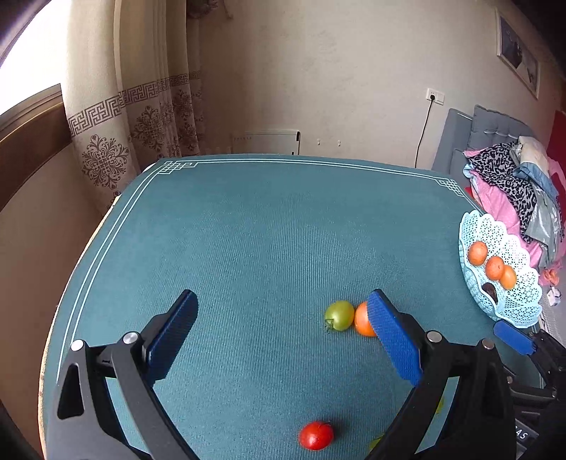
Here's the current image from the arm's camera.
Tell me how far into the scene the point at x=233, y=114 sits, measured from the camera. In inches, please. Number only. 45.7
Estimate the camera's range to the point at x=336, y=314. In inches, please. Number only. 7.3
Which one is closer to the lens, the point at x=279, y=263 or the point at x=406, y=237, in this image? point at x=279, y=263
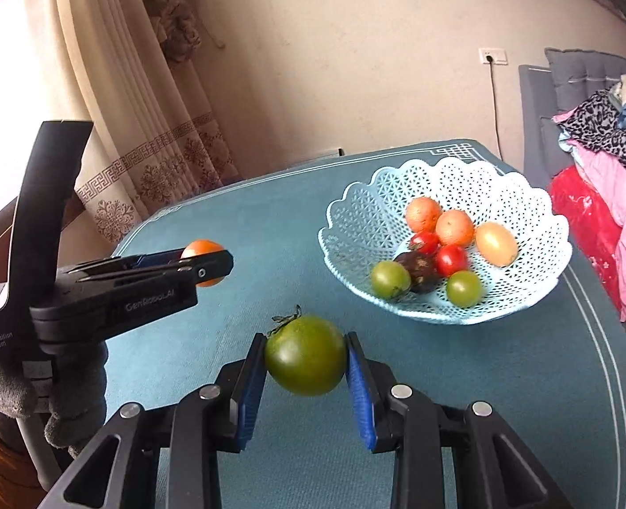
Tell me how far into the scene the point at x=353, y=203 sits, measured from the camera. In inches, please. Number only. 10.8
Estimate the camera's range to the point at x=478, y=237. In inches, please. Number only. 8.3
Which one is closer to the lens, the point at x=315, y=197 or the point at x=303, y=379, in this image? point at x=303, y=379
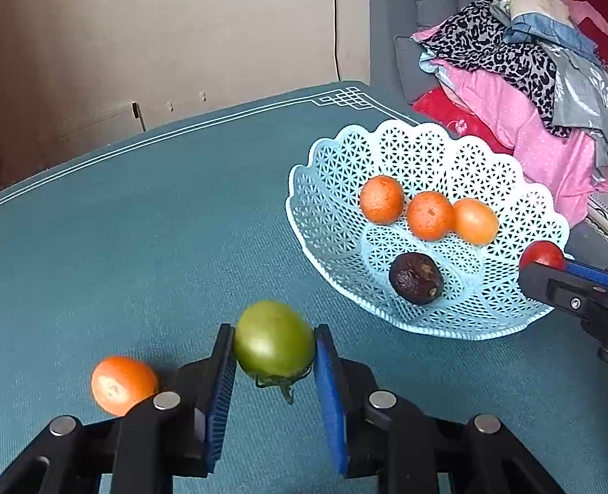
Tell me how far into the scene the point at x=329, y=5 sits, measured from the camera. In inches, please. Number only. 49.9
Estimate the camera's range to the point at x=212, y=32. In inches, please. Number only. 44.4
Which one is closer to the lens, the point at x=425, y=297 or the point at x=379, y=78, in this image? point at x=425, y=297
